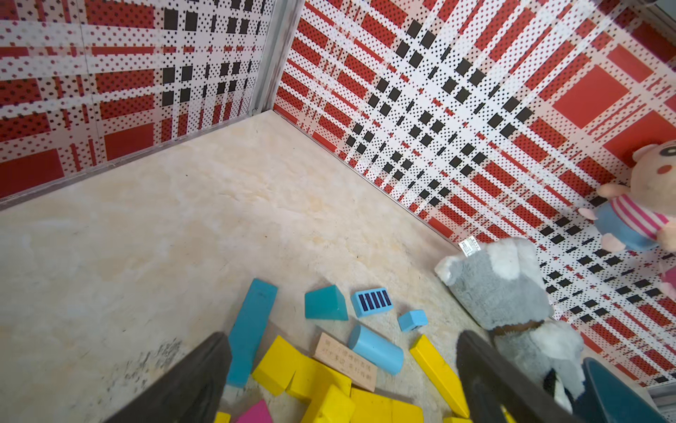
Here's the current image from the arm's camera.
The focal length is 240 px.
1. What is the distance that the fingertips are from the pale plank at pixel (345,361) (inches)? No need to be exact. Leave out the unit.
8
